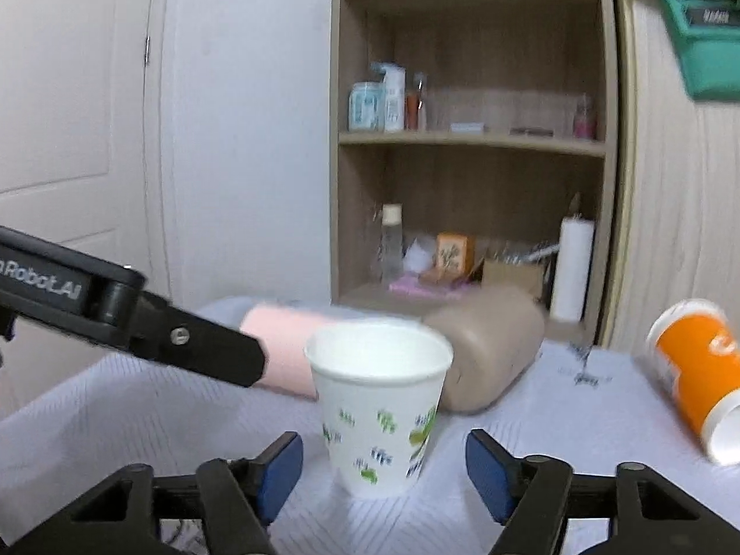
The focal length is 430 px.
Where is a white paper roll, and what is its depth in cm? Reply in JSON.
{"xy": [576, 239], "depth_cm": 66.9}
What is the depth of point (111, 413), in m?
0.283
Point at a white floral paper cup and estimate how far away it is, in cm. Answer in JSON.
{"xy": [375, 449], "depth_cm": 20.8}
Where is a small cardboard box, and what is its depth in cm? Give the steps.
Position in the image: (527, 276)
Endpoints: (483, 274), (544, 282)
Apparent size = sqrt((544 - 483)^2 + (282 - 274)^2) = 62 px
Real size: about 11.8 cm
Distance = focal length * real size / apparent size = 430 * 11.8 / 62 = 81.8 cm
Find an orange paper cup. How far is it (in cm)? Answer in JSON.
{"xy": [693, 350], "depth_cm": 27.7}
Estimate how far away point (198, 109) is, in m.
1.174
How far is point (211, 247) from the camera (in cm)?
134.9
